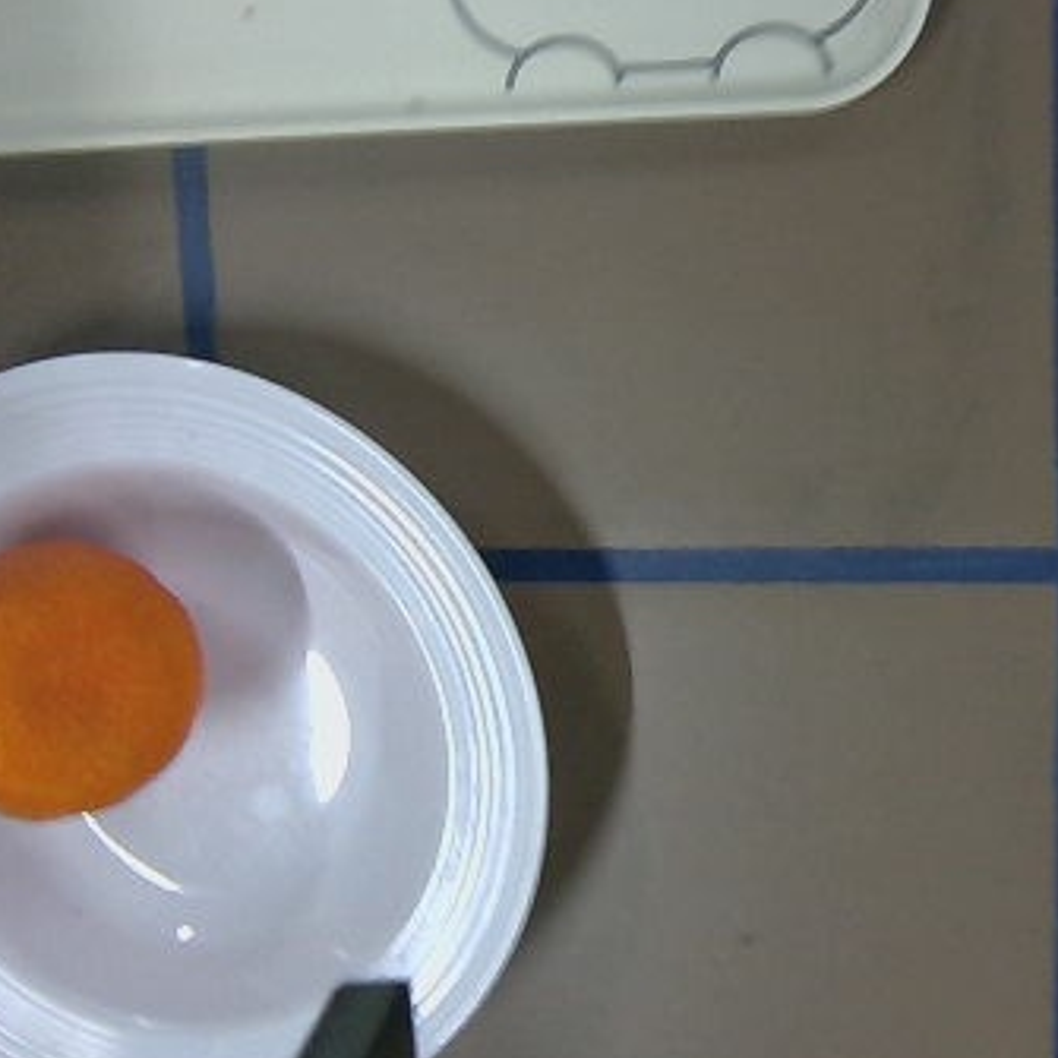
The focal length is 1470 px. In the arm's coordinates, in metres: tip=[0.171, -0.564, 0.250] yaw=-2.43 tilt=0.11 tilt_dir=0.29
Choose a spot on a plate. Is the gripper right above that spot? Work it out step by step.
Plate: at (131, 961)
Going straight down, the gripper lands at: (880, 620)
Offset right in the picture ≈ -0.220 m
Offset up in the picture ≈ -0.098 m
Picture right, in the arm's axes = (cos(yaw), sin(yaw)) = (cos(-2.43), sin(-2.43)) = (-0.757, -0.653)
Picture up, in the arm's axes = (-sin(yaw), cos(yaw)) = (0.653, -0.757)
Move = offset right × picture right + offset up × picture up = -0.220 × (-0.757, -0.653) + (-0.098) × (0.653, -0.757) = (0.103, 0.218) m
Target = tip + move = (0.171, -0.564) + (0.103, 0.218) = (0.274, -0.346) m
Distance to move = √(0.103² + 0.218²) = 0.241 m
Lined up (within 0.02 m)? 0.241 ≥ 0.02, so no
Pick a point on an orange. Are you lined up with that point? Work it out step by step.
Orange: at (48, 664)
Going straight down, the gripper lands at: (880, 620)
Offset right in the picture ≈ -0.205 m
Offset up in the picture ≈ 0.001 m
Picture right, in the arm's axes = (cos(yaw), sin(yaw)) = (cos(-2.43), sin(-2.43)) = (-0.757, -0.653)
Picture up, in the arm's axes = (-sin(yaw), cos(yaw)) = (0.653, -0.757)
Move = offset right × picture right + offset up × picture up = -0.205 × (-0.757, -0.653) + 0.001 × (0.653, -0.757) = (0.156, 0.133) m
Target = tip + move = (0.171, -0.564) + (0.156, 0.133) = (0.327, -0.431) m
Distance to move = √(0.156² + 0.133²) = 0.205 m
Lined up (within 0.02 m)? 0.205 ≥ 0.02, so no
